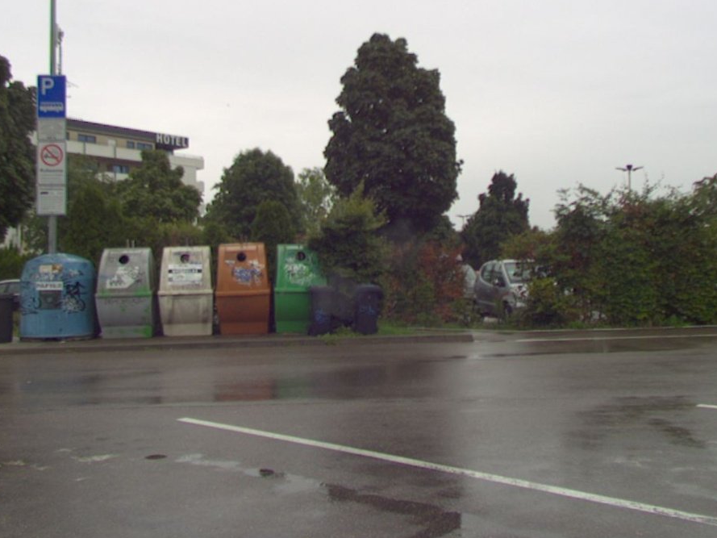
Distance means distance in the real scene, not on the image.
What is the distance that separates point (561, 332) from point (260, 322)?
19.7 ft

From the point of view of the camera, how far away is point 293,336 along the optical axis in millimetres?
15161

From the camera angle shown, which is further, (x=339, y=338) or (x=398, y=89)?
(x=398, y=89)

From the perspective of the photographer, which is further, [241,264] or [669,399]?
[669,399]

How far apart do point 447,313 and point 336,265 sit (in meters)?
3.74

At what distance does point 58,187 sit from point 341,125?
22.8 ft

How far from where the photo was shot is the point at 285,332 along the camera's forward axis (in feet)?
50.2

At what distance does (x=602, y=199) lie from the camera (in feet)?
56.7

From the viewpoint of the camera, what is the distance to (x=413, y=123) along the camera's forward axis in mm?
19028

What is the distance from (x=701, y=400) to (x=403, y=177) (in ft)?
25.8

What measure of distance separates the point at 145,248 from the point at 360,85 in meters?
6.50

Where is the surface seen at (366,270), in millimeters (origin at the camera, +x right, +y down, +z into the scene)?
(144, 33, 15381)

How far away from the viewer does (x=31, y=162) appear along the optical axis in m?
19.6

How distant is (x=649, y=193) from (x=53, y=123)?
13.0 meters

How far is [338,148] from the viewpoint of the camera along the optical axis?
67.5 ft

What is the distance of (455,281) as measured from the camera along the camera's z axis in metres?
19.8

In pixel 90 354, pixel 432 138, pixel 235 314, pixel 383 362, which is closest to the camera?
pixel 383 362

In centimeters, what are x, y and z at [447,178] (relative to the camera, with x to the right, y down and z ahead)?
(206, -206, 1886)

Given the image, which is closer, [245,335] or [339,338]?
[339,338]

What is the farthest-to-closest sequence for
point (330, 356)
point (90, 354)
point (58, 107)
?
point (58, 107)
point (90, 354)
point (330, 356)

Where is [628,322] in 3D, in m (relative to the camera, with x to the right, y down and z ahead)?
(5.51, 1.05, 16.72)

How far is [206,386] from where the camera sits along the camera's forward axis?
583 inches

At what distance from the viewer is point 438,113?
62.8 feet
